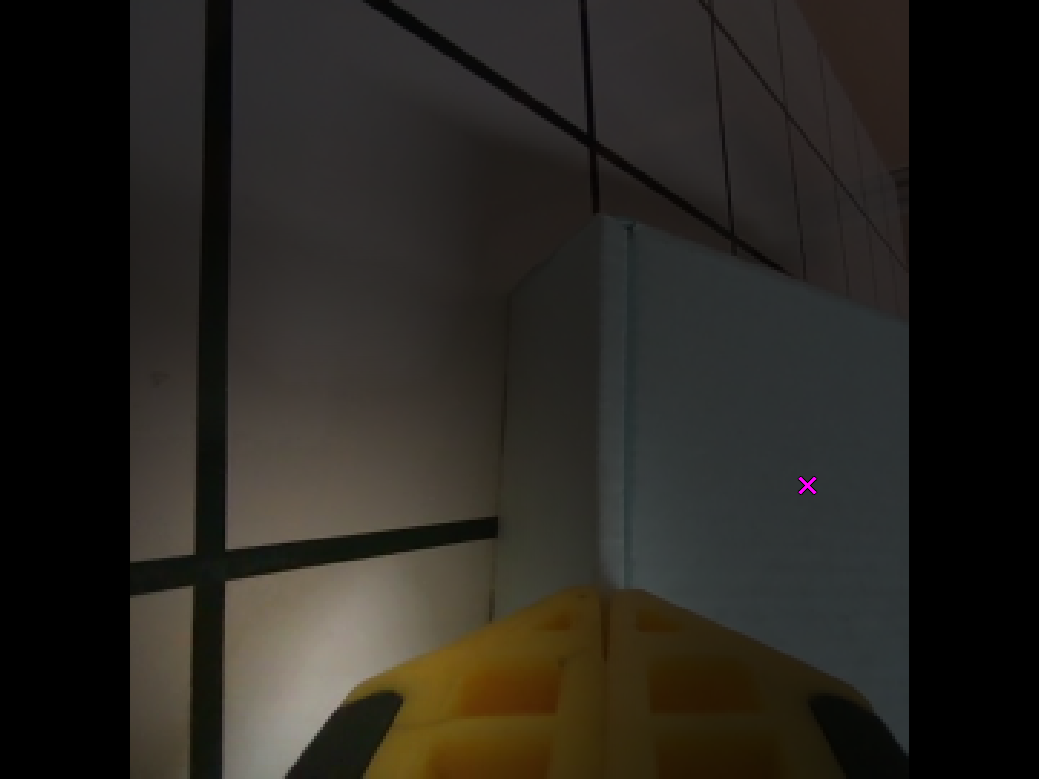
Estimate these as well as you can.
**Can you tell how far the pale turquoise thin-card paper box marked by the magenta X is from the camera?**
about 5.1 in

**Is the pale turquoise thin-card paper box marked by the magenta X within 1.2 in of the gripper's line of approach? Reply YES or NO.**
NO

